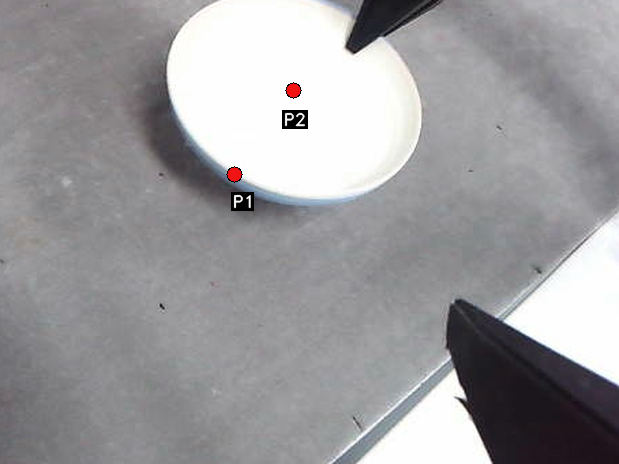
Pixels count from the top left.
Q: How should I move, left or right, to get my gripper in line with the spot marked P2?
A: Right.
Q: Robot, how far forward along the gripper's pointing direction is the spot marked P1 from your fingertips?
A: 13.5 inches.
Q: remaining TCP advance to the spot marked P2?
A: 17.1 inches.
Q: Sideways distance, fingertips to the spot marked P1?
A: Right 0.3 inches.
